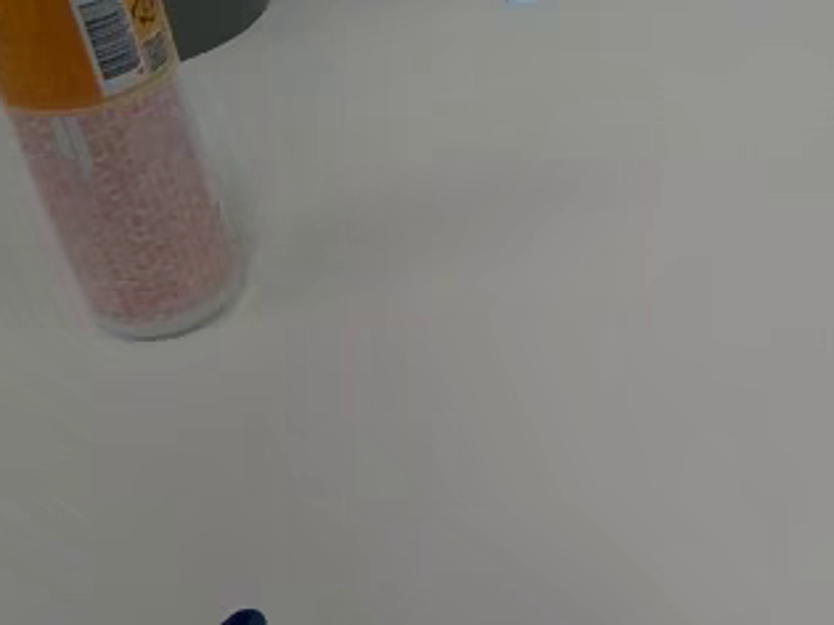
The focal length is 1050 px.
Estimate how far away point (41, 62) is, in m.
0.28
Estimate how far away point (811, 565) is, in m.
0.27
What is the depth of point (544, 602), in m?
0.26
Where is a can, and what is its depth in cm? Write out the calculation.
Pixel: (70, 19)
Edges: (20, 140), (175, 84)
Size in the image = √((175 - 20)² + (140 - 84)²) = 165 px
Actual size ≈ 4.6 cm
Depth = focal length × actual size / size in the image = 1050 × 4.6 / 165 = 29.3 cm
